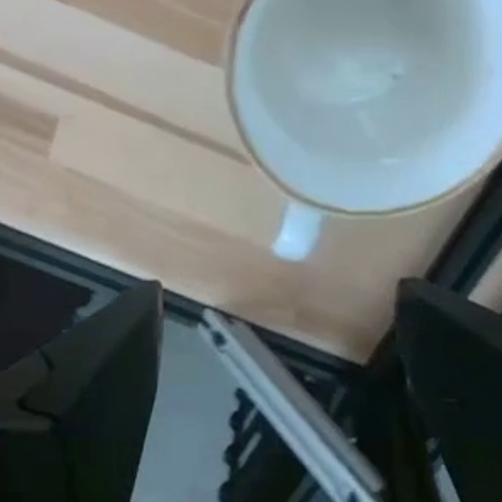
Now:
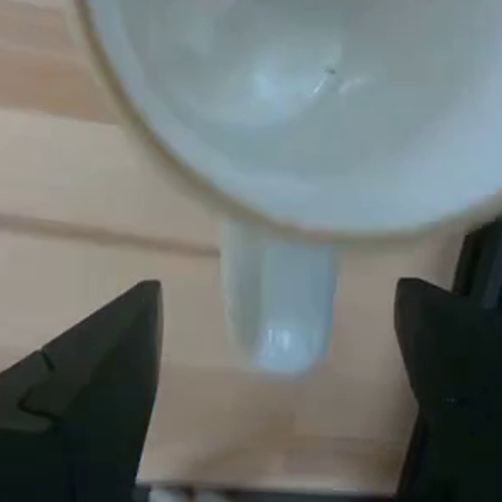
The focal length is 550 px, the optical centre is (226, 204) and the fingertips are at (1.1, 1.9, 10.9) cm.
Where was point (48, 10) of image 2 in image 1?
out of view
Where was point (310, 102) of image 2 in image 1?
[370, 94]
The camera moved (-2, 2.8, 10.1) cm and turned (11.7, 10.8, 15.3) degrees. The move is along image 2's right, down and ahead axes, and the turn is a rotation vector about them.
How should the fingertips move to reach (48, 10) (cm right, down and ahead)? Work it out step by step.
Match in image 1: out of view, so can't triangulate
Estimated depth: about 18.6 cm
Right of the camera = (x - centre x) * depth / focal length = (48 - 226) * 18.6 / 550 = -6.0 cm
Down from the camera = (y - centre y) * depth / focal length = (10 - 204) * 18.6 / 550 = -6.6 cm
Offset = (right, down, depth) - fingertips = (-6.0, -6.6, 18.6) - (1.1, 1.9, 10.9) = (-7.1, -8.5, 7.7) cm
Between the fingers? no
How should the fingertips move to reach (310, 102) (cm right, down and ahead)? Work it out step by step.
Match in image 1: (370, 94)
Lens distortion: small
With the camera's turn undone = (370, 94) rotated by (-11.7, -10.8, -15.3) degrees = (244, 189)
Parallax in y = 189 - 102 = 87 px
Pixels from centre = 189 - 204 = -15 px
Depth = (focal length * move down - pixels from centre * move ahead) / parallax = (550 * 2.8 - (-15) * 10.1) / 87 = (1540 - (-151.5)) / 87 = 1691.5 / 87 = 19.4 cm
Right of the camera = (x - centre x) * depth / focal length = (310 - 226) * 19.4 / 550 = 3.0 cm
Down from the camera = (y - centre y) * depth / focal length = (102 - 204) * 19.4 / 550 = -3.6 cm
Offset = (right, down, depth) - fingertips = (3.0, -3.6, 19.4) - (1.1, 1.9, 10.9) = (1.9, -5.5, 8.5) cm
Between the fingers? no
